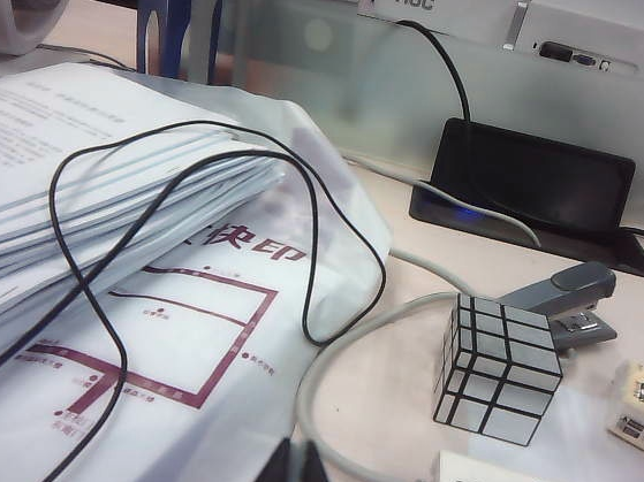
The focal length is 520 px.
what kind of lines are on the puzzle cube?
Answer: black uneven grid lines
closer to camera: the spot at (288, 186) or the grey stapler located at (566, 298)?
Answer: grey stapler located at (566, 298)
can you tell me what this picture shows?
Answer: a cluttered desk with a stack of papers on a white printed bag, some loose cables, a silver puzzle cube, a stapler and a black device standing at the back.
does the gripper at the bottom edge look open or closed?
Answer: it looks closed
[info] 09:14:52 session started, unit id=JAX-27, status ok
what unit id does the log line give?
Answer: the unit id in the log is JAX-27.
